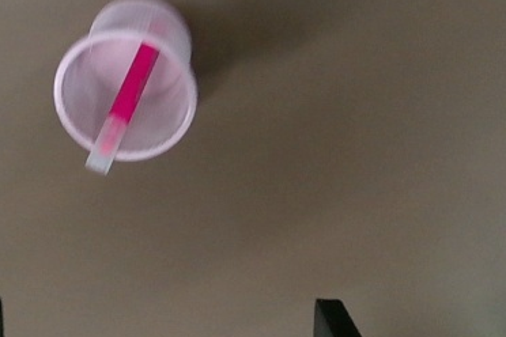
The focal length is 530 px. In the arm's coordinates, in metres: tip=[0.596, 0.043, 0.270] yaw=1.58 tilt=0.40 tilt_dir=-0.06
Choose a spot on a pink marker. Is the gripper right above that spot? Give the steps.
Pink marker: pixel (106, 143)
Going straight down, the gripper lands at: (186, 57)
Error right in the picture ≈ -0.052 m
Error up in the picture ≈ -0.047 m
Picture right, in the arm's axes = (cos(yaw), sin(yaw)) = (cos(1.58), sin(1.58)) = (-0.009, 1.000)
Picture up, in the arm's axes = (-sin(yaw), cos(yaw)) = (-1.000, -0.009)
Move = error right * picture right + error up * picture up = -0.052 * (-0.009, 1.000) + (-0.047) * (-1.000, -0.009) = (0.047, -0.052) m
New position = tip + move = (0.596, 0.043) + (0.047, -0.052) = (0.643, -0.009) m
Distance to move = sqrt(0.047^2 + (-0.052)^2) = 0.070 m
Lined up (within 0.02 m)? 0.070 >= 0.02, so no
